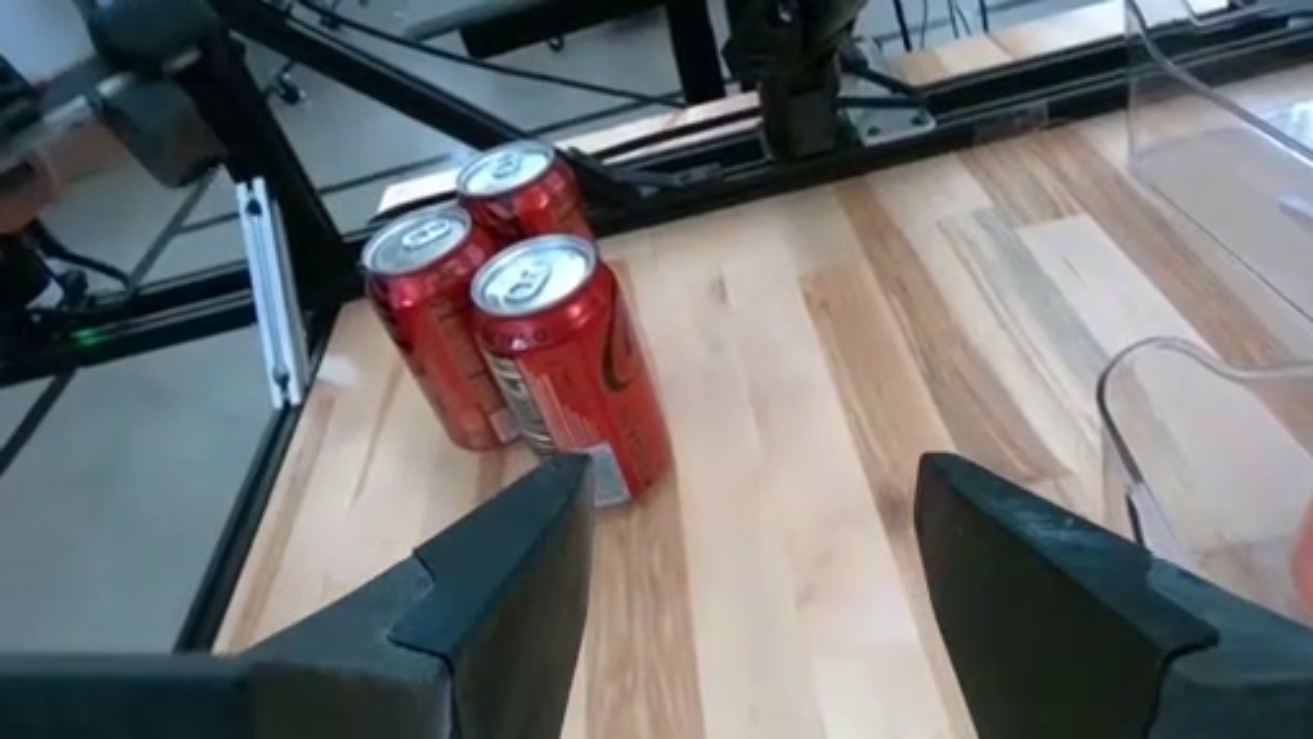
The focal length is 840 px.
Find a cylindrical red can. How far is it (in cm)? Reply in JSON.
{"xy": [554, 325], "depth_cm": 33.6}
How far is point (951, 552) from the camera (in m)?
0.094
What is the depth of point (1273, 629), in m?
0.062
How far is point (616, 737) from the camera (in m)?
0.316
